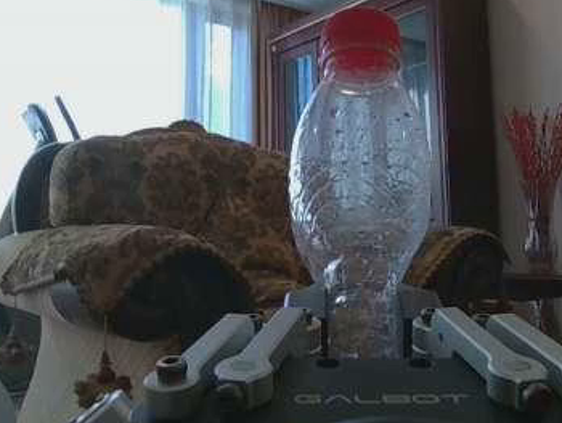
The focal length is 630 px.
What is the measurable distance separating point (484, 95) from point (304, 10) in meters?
1.792

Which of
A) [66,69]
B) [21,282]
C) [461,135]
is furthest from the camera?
[66,69]

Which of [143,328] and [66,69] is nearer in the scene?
[143,328]

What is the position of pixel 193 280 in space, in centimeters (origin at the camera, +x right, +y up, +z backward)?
(-17.1, -13.4, -128.1)

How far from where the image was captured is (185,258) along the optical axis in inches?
49.86

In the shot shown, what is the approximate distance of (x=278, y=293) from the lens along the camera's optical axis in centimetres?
180.1

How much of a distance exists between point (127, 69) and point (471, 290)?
9.208 feet

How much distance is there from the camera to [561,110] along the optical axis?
2.975m

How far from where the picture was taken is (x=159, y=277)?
4.105 ft

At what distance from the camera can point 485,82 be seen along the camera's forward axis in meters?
3.319

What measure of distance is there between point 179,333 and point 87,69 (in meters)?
2.857

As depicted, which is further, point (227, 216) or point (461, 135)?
point (461, 135)

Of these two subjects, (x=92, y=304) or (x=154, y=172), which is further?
(x=154, y=172)

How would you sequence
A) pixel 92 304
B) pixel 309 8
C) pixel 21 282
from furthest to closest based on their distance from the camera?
pixel 309 8
pixel 21 282
pixel 92 304

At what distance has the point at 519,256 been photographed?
3.091 meters

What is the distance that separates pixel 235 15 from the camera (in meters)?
4.392

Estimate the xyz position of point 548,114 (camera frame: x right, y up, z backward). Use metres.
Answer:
(1.346, 0.484, -3.050)

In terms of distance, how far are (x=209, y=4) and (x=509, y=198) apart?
2392 mm

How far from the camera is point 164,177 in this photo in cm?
196.0

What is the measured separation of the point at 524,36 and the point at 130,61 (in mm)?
2338

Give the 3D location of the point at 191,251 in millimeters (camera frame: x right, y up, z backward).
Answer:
(-169, -75, -1244)

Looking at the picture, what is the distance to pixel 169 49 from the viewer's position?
4086mm

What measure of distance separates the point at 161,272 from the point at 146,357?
170mm
